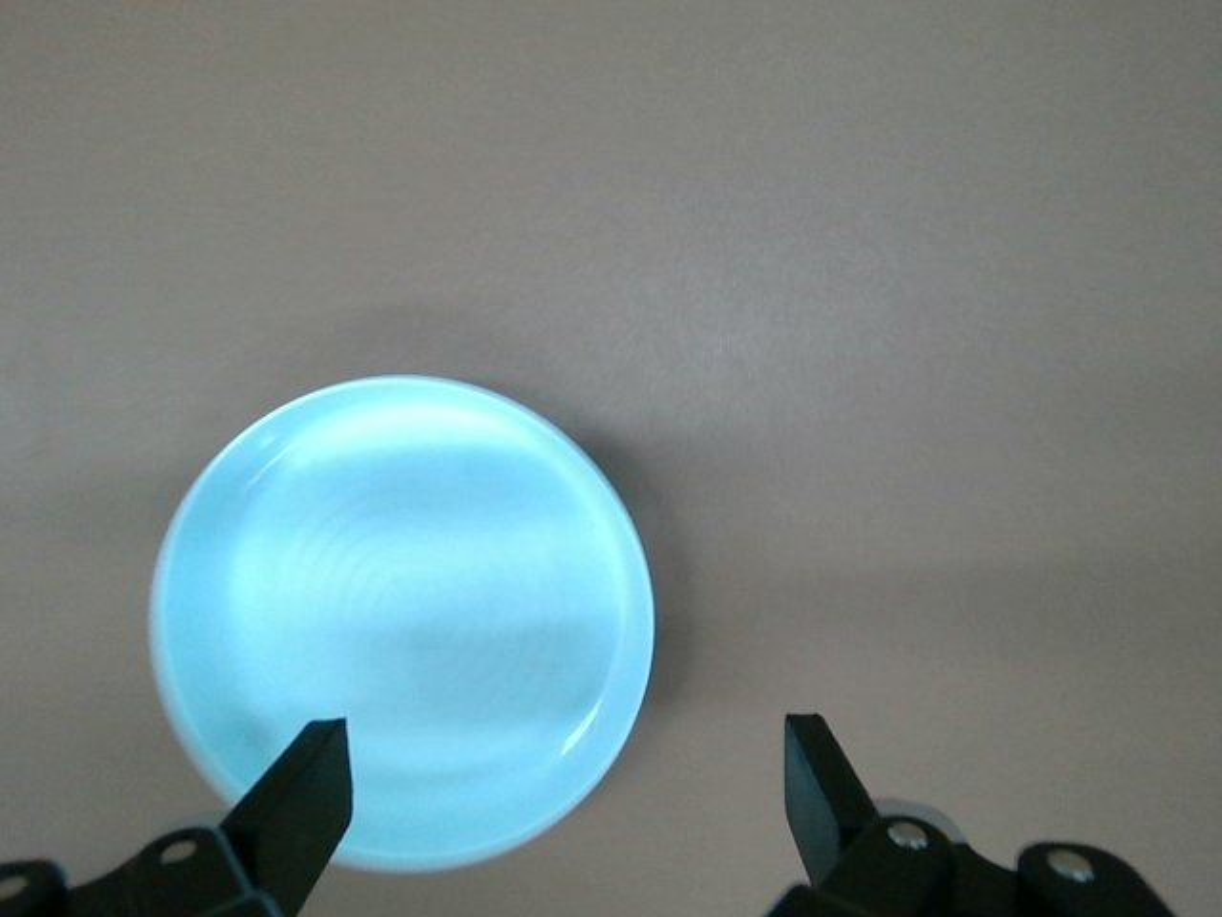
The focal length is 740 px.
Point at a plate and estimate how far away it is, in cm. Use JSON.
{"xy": [401, 558], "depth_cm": 28.2}
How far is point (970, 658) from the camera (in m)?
0.29
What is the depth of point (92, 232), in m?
0.28
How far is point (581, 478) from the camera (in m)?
0.27
